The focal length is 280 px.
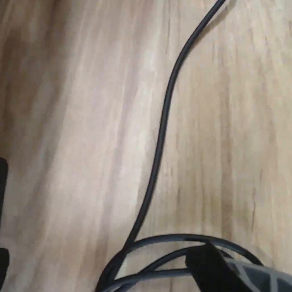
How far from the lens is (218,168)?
0.140m

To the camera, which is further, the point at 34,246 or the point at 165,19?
the point at 165,19

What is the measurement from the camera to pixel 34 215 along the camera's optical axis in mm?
135

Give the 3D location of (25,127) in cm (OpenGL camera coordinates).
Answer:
(-6.5, 1.2, -14.4)

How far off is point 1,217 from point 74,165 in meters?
0.050

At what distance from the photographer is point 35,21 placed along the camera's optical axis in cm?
15.6

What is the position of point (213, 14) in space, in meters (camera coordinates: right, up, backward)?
(0.037, 0.070, -0.153)

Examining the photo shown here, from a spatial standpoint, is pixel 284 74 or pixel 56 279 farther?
pixel 284 74

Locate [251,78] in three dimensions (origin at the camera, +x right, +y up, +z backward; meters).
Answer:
(0.054, 0.035, -0.149)

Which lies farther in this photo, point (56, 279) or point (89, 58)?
point (89, 58)

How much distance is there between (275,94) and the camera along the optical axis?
147 millimetres

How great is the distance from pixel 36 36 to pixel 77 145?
69mm

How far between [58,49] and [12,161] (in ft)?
0.220

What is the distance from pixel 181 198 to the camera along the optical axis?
137mm

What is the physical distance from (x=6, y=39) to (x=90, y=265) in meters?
0.137

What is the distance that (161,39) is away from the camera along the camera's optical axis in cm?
15.3

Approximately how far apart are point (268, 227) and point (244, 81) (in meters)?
0.073

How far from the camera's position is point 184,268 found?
0.417 ft

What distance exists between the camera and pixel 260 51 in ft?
0.498

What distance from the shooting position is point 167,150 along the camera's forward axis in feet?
0.465

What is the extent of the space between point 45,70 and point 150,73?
0.187 feet
